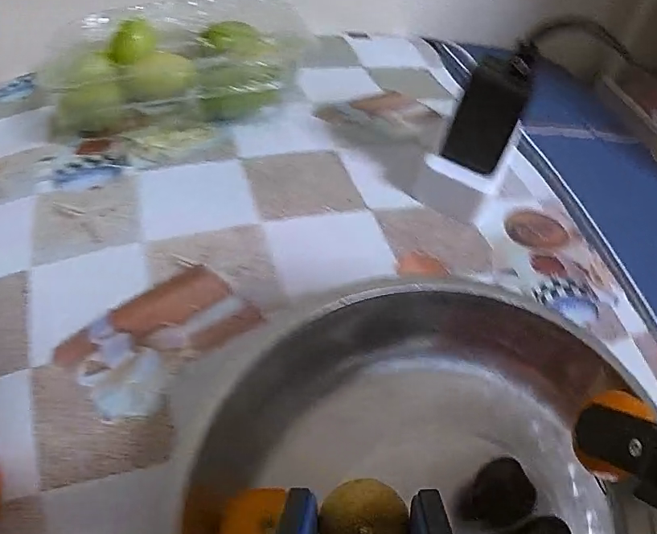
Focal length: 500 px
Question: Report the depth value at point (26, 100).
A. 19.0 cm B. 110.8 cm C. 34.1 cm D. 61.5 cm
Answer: C.

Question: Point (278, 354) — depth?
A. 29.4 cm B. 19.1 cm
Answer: B.

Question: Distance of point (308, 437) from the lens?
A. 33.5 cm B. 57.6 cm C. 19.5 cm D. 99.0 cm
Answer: C.

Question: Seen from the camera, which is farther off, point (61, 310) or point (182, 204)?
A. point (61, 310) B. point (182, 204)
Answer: B.

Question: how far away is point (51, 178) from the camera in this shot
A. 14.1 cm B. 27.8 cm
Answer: B.

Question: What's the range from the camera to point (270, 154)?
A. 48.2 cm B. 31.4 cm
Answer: B.

